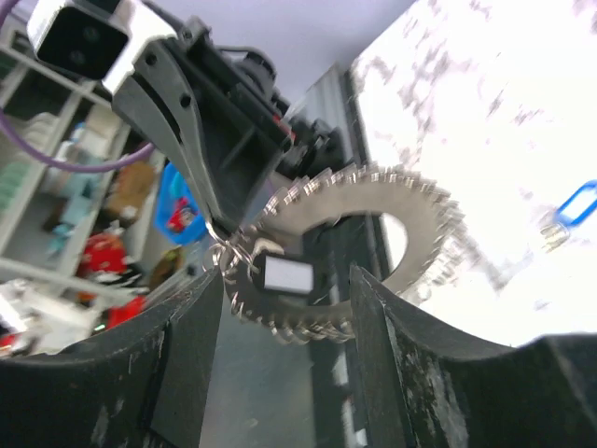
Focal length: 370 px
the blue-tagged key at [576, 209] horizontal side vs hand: right
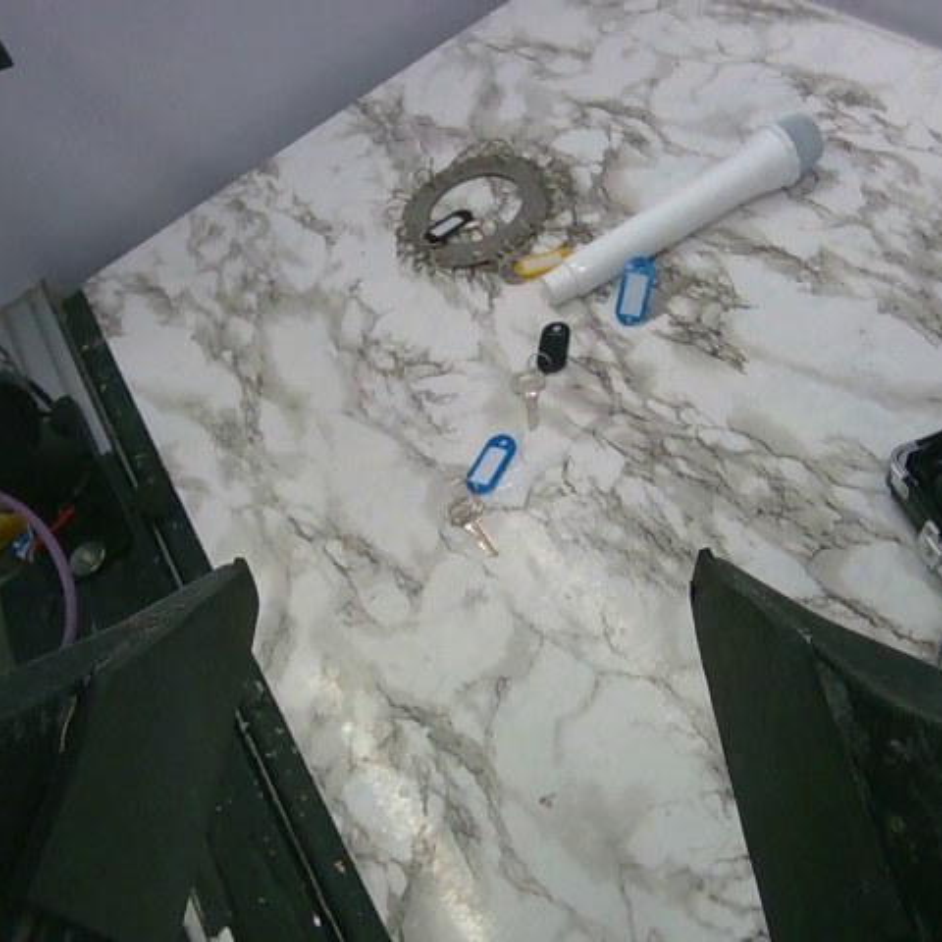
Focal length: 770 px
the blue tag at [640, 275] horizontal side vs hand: right
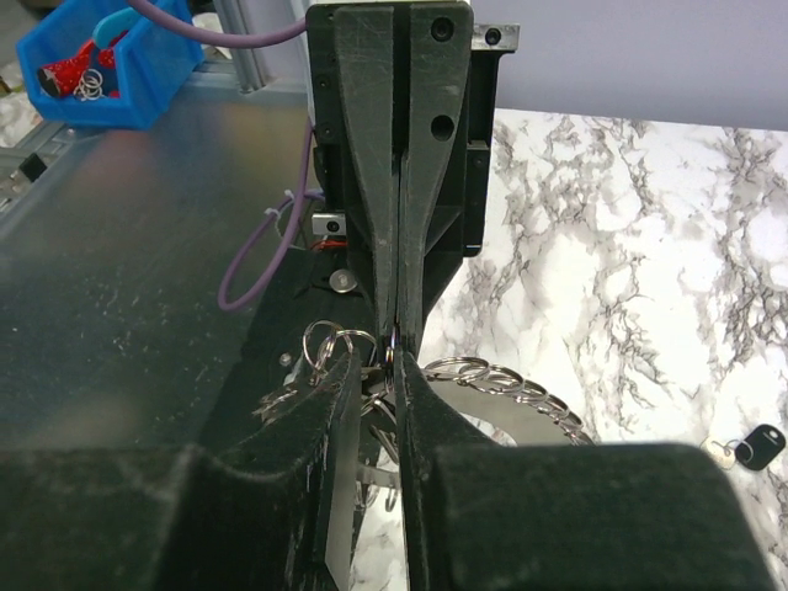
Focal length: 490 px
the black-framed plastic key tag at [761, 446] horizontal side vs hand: right
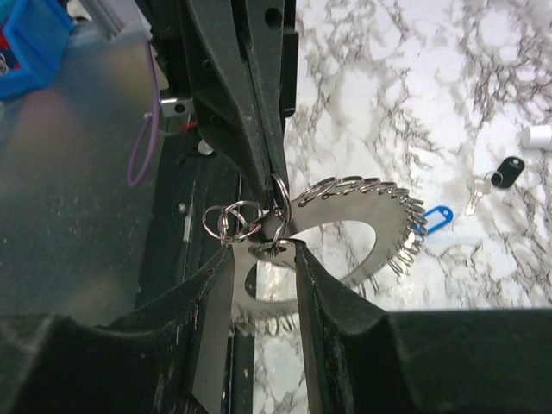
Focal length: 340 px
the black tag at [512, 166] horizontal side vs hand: right
